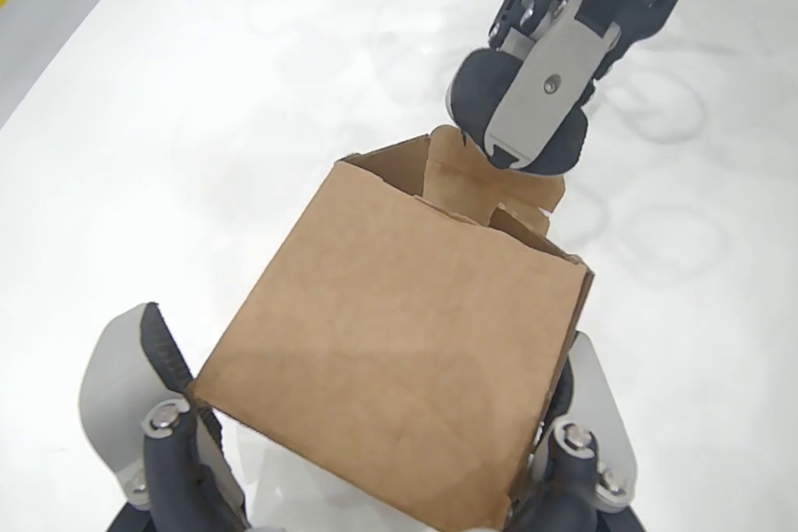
Q: What's the actual width across the brown cardboard carton near 397,345, in inches?
A: 3 inches
Q: How far is the brown cardboard carton near 397,345 from me, looking through this camera, in inches?
A: 4 inches
